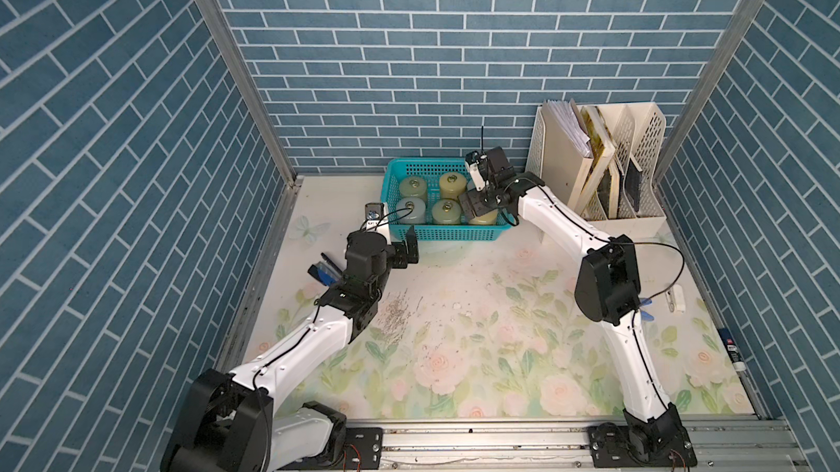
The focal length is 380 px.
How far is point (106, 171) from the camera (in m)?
0.613
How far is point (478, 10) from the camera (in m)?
0.878
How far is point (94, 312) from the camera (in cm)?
59.2
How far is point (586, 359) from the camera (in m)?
0.875
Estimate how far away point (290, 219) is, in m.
1.132
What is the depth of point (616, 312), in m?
0.619
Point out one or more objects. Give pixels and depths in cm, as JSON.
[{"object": "yellow book in organizer", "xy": [597, 148], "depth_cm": 94.4}, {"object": "papers in organizer", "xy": [565, 114], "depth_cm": 96.3}]
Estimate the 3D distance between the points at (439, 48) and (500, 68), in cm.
16.4
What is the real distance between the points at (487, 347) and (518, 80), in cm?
67.6
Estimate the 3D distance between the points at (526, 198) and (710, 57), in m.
0.672
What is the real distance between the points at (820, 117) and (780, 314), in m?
0.400
